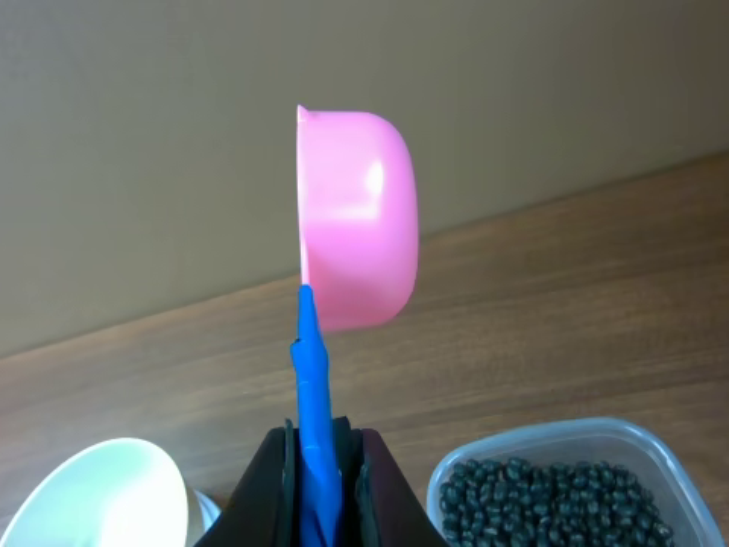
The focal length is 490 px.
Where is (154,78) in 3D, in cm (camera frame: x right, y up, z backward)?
(-19.2, 17.8, -43.4)

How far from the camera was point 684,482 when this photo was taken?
310 mm

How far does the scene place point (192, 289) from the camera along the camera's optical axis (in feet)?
2.06

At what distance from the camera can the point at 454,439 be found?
0.44 meters

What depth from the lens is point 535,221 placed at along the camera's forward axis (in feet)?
1.91

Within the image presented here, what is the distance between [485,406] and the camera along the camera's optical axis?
1.474 ft

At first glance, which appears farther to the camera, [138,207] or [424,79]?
[138,207]

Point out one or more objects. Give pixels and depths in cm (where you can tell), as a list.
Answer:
- clear rounded plastic tub (561, 439)
- pink plastic scoop (362, 221): 12.7 cm

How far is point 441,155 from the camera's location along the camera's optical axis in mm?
535

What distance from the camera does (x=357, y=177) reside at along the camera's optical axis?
5.06 inches

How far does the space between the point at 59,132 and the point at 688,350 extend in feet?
2.00

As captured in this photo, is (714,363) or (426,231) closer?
(714,363)

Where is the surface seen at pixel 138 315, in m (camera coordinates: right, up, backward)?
(-0.308, -0.057, -0.649)

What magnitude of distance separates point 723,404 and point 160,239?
564 millimetres

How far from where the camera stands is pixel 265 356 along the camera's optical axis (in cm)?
55.0

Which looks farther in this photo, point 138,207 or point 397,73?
point 138,207

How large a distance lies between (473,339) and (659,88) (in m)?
0.31

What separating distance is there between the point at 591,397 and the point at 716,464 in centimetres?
9.1
